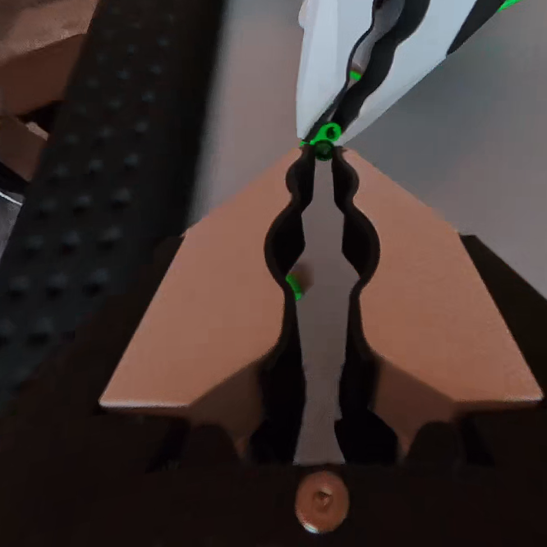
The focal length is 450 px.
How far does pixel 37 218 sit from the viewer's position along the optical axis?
0.830ft

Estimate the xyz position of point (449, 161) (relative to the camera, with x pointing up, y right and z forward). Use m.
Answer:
(0.054, 0.083, 0.198)

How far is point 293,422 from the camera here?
7.58 inches

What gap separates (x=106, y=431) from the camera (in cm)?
6.9

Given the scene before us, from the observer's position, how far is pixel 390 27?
0.18 meters

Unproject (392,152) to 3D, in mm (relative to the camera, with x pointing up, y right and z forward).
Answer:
(61, 59, 211)

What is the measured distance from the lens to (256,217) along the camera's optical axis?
0.10 meters

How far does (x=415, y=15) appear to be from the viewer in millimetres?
159

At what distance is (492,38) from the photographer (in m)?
0.21

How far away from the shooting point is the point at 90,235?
0.774 ft

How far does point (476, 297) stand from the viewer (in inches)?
3.10
